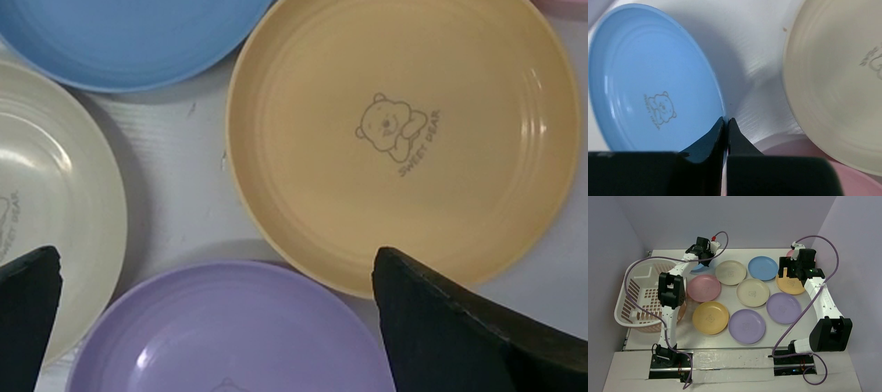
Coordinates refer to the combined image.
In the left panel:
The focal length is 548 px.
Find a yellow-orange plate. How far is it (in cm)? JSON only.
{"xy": [404, 125], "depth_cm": 32.7}
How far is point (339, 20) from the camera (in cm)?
32.7
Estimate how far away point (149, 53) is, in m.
0.34
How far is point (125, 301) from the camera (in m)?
0.32
